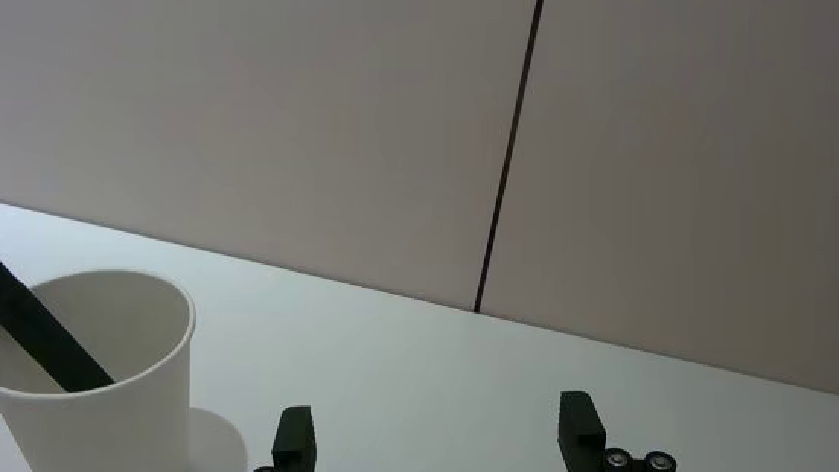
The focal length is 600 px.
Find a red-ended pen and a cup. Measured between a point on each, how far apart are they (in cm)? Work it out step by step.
Red-ended pen: at (2, 293), depth ~ 25.9 cm
Cup: at (102, 449), depth ~ 25.6 cm
Difference across the image ~ 8.1 cm
Depth difference = 25.9 - 25.6 = 0.3 cm
Total distance = sqrt(difference across the image**2 + depth difference**2) = sqrt(8.1**2 + 0.3**2) = 8.1 cm
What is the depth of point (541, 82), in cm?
39.3
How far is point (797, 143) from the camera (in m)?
0.38
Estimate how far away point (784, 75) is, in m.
0.36
